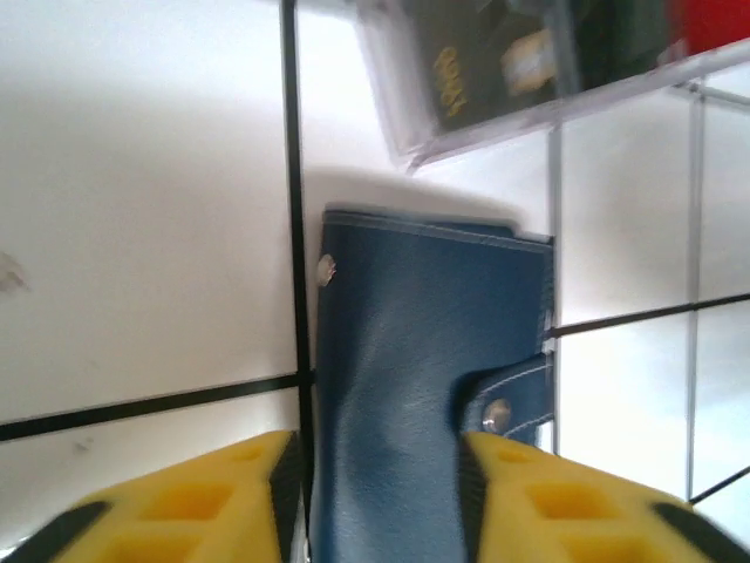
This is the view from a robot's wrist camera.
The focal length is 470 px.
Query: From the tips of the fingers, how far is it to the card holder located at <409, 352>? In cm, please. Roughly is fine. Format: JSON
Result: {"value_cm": 3}
